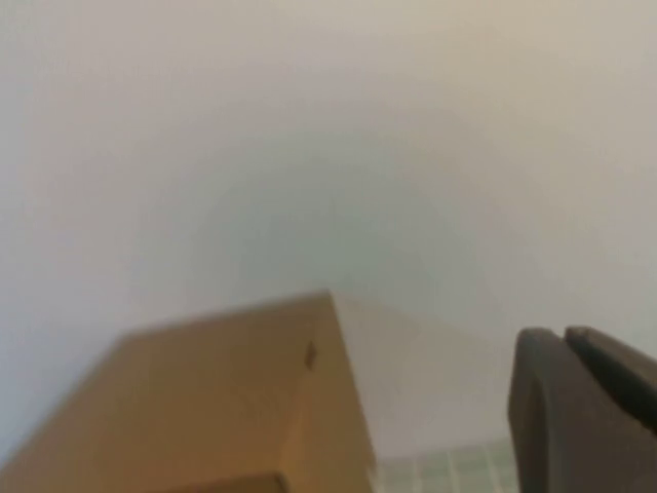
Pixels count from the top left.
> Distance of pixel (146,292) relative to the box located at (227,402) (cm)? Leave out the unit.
26.1
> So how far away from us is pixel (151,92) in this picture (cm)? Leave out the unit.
65.5
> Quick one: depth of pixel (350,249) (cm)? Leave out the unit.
70.9
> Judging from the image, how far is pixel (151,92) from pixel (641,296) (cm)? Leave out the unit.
58.0
